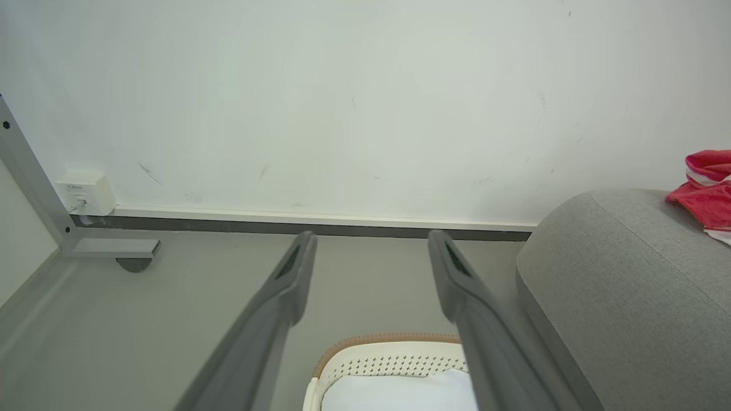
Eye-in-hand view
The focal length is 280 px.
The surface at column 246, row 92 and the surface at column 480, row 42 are 19.4in apart.
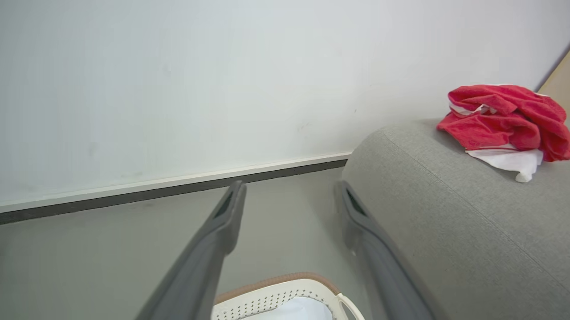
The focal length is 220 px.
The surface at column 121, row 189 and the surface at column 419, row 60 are 40.1in apart.
